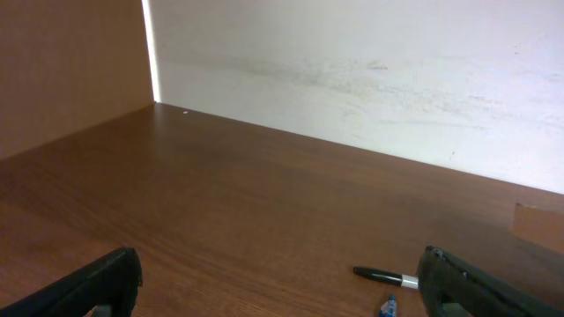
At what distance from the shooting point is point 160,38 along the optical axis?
67.1cm

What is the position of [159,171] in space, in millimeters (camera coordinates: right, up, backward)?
(-201, -20, -467)

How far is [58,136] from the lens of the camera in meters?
0.530

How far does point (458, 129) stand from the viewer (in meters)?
0.540

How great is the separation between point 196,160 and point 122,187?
0.128 meters

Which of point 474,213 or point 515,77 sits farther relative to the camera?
point 515,77

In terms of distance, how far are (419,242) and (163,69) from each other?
0.667 m

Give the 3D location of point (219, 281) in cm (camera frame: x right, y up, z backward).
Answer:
(-6.5, -12.6, -29.4)

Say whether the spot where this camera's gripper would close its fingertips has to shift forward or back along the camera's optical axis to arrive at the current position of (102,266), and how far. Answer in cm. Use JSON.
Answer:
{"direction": "back", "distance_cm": 1.8}

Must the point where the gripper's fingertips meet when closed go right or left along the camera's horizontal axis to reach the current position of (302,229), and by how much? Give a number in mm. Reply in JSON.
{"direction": "right", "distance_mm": 27}

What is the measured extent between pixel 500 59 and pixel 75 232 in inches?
26.50

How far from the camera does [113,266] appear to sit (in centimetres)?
8.1

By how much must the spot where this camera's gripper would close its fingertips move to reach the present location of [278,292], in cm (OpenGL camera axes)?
(-0.3, -10.2, -19.4)

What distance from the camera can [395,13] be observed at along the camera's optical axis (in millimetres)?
494

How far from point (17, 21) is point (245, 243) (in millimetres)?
494

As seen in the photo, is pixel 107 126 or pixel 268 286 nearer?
pixel 268 286

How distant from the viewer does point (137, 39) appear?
2.149 ft

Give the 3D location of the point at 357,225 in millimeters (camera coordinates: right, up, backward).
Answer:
(103, -92, -393)

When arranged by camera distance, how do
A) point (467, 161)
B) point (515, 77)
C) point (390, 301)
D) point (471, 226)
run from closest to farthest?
point (390, 301) → point (471, 226) → point (515, 77) → point (467, 161)

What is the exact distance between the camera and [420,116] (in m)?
0.553

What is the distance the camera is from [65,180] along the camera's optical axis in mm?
420

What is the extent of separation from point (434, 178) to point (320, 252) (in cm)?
31.5

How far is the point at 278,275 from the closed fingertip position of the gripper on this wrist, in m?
0.233

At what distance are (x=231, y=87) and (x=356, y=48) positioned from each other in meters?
0.289

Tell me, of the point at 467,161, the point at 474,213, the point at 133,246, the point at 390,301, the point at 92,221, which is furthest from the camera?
the point at 467,161

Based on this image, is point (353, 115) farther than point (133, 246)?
Yes

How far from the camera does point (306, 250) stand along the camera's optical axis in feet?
1.130
